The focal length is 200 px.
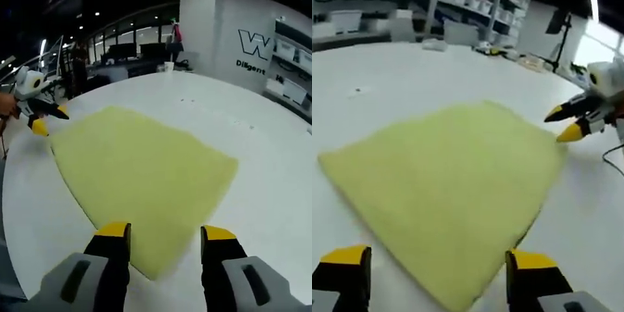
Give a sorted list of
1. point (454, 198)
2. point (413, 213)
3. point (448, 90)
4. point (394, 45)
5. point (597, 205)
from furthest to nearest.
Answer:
point (394, 45)
point (448, 90)
point (597, 205)
point (454, 198)
point (413, 213)

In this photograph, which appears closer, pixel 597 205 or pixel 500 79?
pixel 597 205

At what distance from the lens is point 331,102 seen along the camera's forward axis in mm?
287

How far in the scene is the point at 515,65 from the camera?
116.6cm

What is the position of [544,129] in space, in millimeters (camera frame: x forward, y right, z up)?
(418, 172, 59)

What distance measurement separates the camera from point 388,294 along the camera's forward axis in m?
0.110

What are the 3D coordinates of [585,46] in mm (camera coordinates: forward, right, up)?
(4138, 3381, 3019)

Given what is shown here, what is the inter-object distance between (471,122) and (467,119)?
0.041ft

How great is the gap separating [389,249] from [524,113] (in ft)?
1.405

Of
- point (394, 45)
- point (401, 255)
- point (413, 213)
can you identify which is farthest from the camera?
point (394, 45)

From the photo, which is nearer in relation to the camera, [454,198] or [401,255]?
[401,255]

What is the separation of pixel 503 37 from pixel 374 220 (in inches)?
186.02

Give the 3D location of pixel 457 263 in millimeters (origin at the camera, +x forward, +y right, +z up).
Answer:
(147, -6, -89)

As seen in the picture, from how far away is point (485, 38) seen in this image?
331.8 centimetres

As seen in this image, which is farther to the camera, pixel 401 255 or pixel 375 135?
pixel 375 135

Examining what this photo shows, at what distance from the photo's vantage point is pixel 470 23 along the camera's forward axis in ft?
11.107

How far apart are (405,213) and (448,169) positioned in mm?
79

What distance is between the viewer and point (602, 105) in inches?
11.77

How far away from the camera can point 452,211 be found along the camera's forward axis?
185 millimetres

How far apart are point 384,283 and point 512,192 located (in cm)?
17.4

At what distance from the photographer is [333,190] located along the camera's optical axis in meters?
0.163

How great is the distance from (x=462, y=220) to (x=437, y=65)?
1.956 feet

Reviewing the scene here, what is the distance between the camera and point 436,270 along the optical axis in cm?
13.5
